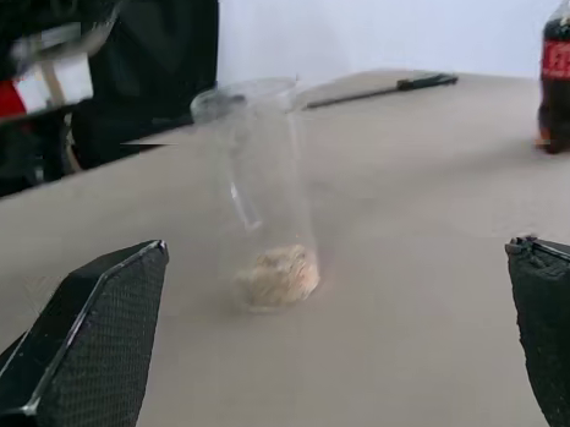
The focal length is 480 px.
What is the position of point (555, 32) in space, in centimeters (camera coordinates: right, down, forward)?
(22.2, -14.8, 38.9)

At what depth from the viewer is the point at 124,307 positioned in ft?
0.257

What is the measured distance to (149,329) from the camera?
9.0 cm

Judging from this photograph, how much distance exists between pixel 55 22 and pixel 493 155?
0.369 m

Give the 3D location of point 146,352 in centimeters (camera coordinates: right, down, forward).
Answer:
(-2.5, 2.6, 8.8)

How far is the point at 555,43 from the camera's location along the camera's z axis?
1.275ft

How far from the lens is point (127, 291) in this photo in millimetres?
81

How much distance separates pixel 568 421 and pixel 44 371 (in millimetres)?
78

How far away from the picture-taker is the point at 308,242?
359 millimetres

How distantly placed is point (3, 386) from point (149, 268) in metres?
0.037

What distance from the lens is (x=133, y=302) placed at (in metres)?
0.083

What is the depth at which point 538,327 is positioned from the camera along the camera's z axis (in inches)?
3.33

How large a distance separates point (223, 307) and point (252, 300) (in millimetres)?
20

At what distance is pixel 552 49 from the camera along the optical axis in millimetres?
391

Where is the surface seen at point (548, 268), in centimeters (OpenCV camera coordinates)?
(4.6, 1.0, 8.2)

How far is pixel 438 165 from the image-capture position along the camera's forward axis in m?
0.446

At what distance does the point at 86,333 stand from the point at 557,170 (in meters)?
0.412
